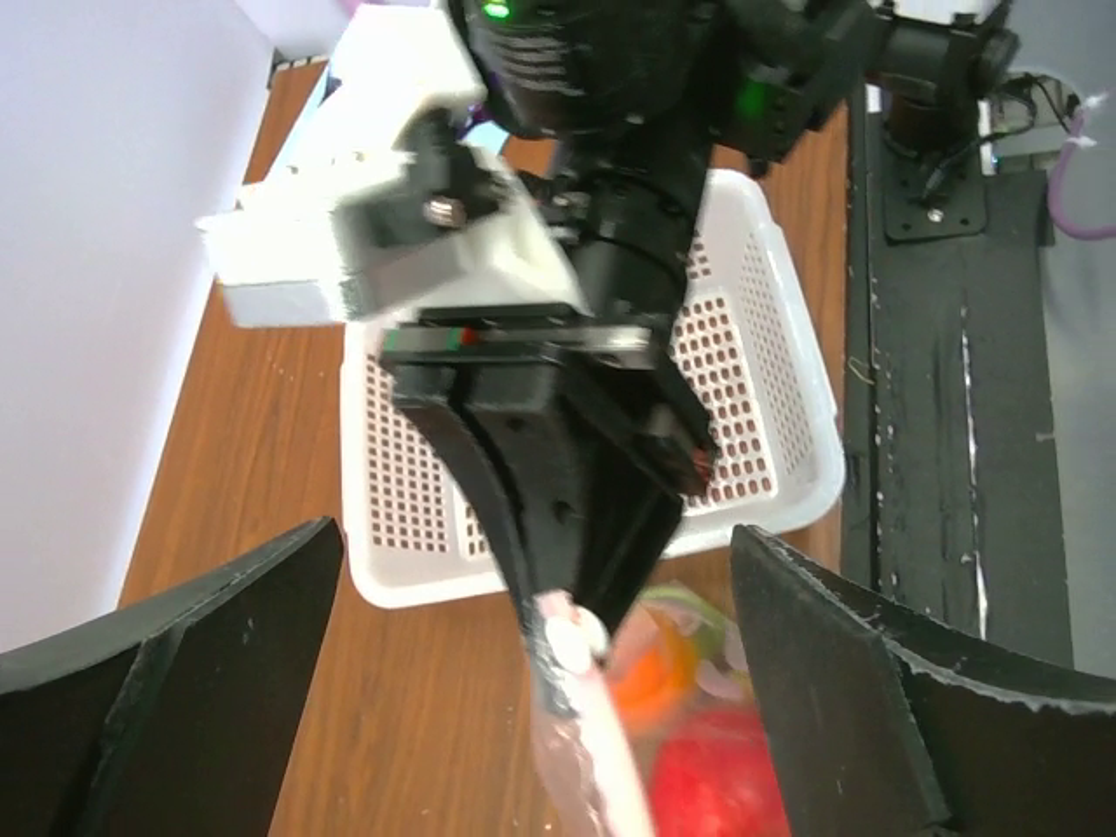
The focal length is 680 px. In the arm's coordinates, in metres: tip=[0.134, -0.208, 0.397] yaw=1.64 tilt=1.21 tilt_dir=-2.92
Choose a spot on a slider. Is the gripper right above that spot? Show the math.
Slider: at (574, 640)
Going straight down, the gripper lands at: (633, 577)
Gap right in the picture ≈ -0.010 m
Gap up in the picture ≈ -0.020 m
Picture right, in the arm's axes = (cos(yaw), sin(yaw)) = (cos(1.64), sin(1.64)) = (-0.069, 0.998)
Picture up, in the arm's axes = (-sin(yaw), cos(yaw)) = (-0.998, -0.069)
Move = gap right × picture right + gap up × picture up = -0.010 × (-0.069, 0.998) + (-0.020) × (-0.998, -0.069) = (0.021, -0.009) m
New position = tip + move = (0.134, -0.208) + (0.021, -0.009) = (0.155, -0.217) m
Distance to move = √(0.021² + (-0.009)²) = 0.023 m
Lined up (within 0.02 m)? 0.023 ≥ 0.02, so no
